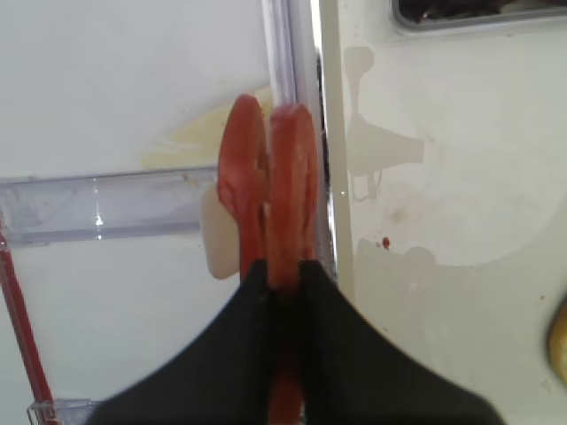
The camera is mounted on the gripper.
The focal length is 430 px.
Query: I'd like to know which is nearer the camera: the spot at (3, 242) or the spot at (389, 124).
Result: the spot at (389, 124)
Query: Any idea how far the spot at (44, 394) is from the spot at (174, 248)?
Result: 13.3 cm
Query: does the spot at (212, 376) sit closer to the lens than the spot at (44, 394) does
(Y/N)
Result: Y
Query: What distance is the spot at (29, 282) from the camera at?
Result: 24.7 cm
